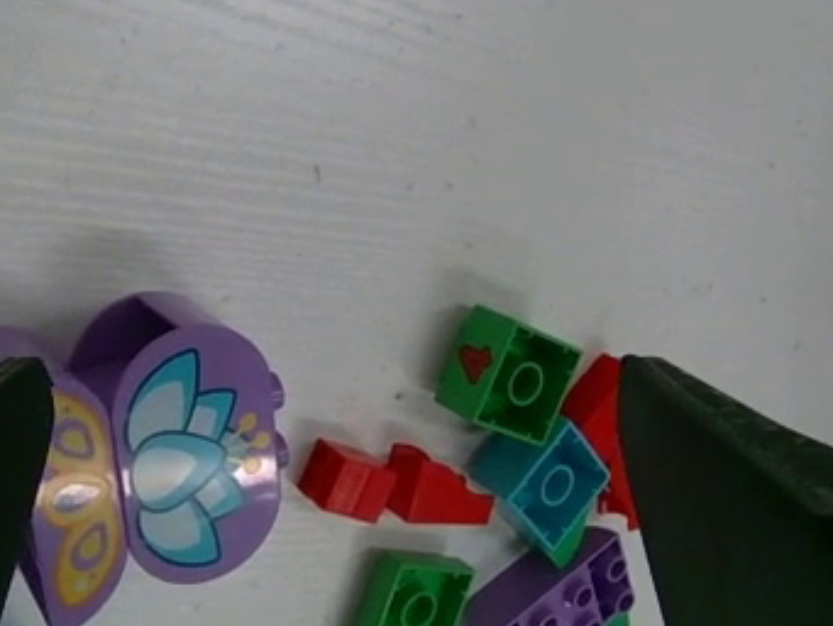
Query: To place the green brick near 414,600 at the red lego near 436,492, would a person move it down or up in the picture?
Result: Up
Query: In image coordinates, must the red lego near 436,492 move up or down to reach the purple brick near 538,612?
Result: Down
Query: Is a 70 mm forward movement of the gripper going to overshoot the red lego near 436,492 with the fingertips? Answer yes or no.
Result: Yes
